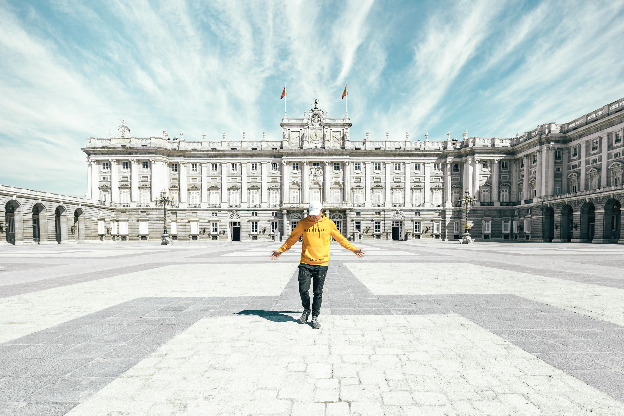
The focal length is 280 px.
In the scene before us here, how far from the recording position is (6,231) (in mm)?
28453

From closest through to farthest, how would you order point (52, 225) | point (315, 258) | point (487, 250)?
point (315, 258)
point (487, 250)
point (52, 225)

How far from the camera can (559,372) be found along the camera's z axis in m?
2.72

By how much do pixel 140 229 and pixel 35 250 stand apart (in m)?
22.1

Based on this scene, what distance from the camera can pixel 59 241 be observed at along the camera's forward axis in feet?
115

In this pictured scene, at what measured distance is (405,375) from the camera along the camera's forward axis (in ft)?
8.79

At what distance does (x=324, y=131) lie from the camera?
43.3 metres

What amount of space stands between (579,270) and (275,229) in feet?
121

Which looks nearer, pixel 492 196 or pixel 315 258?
pixel 315 258

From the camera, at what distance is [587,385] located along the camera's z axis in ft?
8.20

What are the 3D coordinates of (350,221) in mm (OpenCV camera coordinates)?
(5814, 2026, 42719)

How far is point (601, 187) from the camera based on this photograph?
30.8 metres

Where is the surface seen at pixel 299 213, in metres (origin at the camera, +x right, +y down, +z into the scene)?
(-1.89, 0.90, 42.72)

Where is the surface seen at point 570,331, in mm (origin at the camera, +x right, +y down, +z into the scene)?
(3493, 1669, 3787)

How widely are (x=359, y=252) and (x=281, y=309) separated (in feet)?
5.63

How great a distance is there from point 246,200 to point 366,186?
18.9 m

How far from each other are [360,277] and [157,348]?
583cm

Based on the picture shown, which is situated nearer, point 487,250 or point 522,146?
point 487,250

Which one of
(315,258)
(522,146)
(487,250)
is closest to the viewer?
(315,258)

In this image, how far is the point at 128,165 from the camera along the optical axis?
42750 millimetres

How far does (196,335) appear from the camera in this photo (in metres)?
3.68

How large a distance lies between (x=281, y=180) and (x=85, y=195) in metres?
30.3
